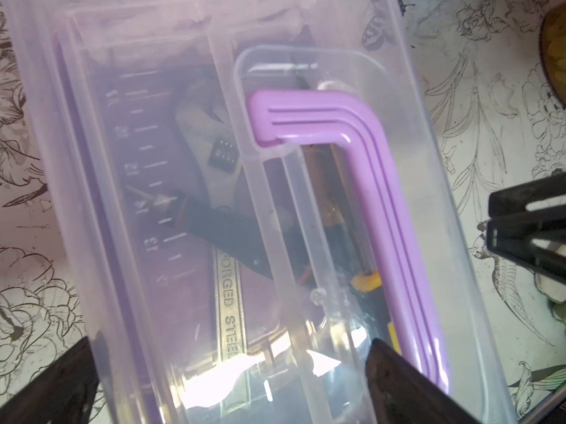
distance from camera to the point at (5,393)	14.0 centimeters
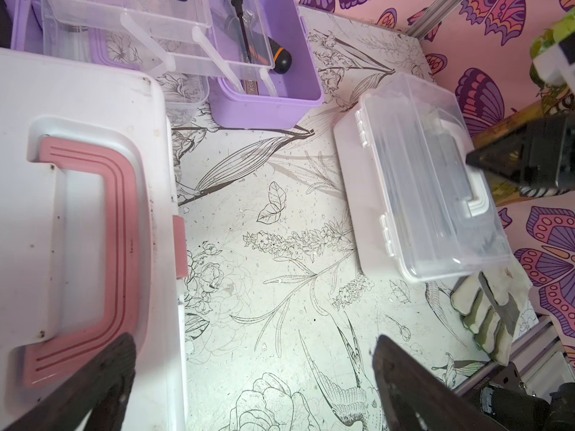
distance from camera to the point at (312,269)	35.3 centimeters
